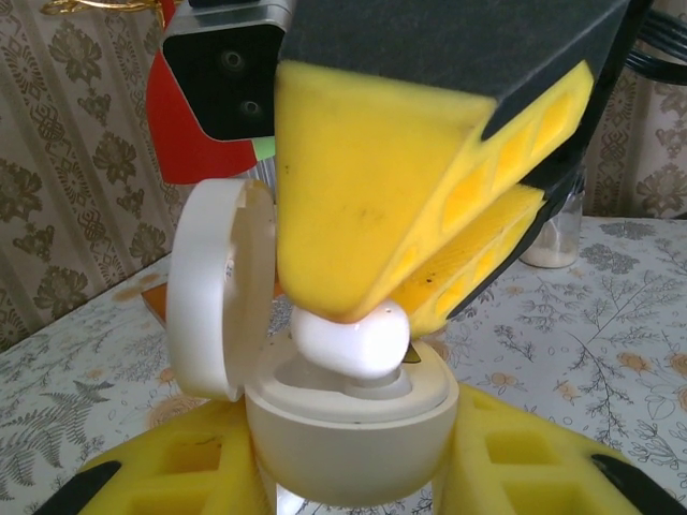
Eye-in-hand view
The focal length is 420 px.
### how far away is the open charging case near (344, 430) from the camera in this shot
about 5.9 cm

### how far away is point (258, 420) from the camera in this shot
about 6.6 cm

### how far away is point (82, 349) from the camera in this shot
about 44.8 cm

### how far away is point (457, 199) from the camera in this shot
about 6.9 cm

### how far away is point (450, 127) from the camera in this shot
about 5.4 cm

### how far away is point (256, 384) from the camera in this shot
about 7.0 cm

